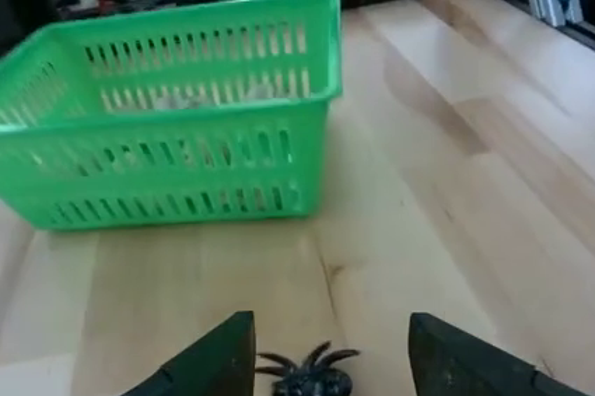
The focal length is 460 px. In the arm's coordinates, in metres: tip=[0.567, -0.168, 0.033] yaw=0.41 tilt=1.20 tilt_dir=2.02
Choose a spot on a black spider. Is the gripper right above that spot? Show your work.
Black spider: at (311, 391)
Going straight down, the gripper lands at: (339, 391)
Gap right in the image ~ -0.007 m
Gap up in the image ~ 0.001 m
Image right, in the arm's axes = (cos(yaw), sin(yaw)) = (cos(0.41), sin(0.41)) = (0.917, 0.399)
Image up, in the arm's axes = (-sin(yaw), cos(yaw)) = (-0.399, 0.917)
Move = gap right * image right + gap up * image up = -0.007 * (0.917, 0.399) + 0.001 * (-0.399, 0.917) = (-0.007, -0.002) m
New position = tip + move = (0.567, -0.168) + (-0.007, -0.002) = (0.560, -0.170) m
Length of the move = sqrt((-0.007)**2 + (-0.002)**2) = 0.007 m
Lined up (within 0.02 m)? 0.007 < 0.02, so yes
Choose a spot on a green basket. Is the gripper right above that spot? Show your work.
Green basket: at (94, 163)
Going straight down, the gripper lands at: (339, 391)
Gap right in the image ~ -0.080 m
Gap up in the image ~ 0.074 m
Image right, in the arm's axes = (cos(yaw), sin(yaw)) = (cos(0.41), sin(0.41)) = (0.917, 0.399)
Image up, in the arm's axes = (-sin(yaw), cos(yaw)) = (-0.399, 0.917)
Move = gap right * image right + gap up * image up = -0.080 * (0.917, 0.399) + 0.074 * (-0.399, 0.917) = (-0.103, 0.036) m
New position = tip + move = (0.567, -0.168) + (-0.103, 0.036) = (0.464, -0.132) m
Length of the move = sqrt((-0.103)**2 + 0.036**2) = 0.109 m
Lined up (within 0.02 m)? 0.109 >= 0.02, so no
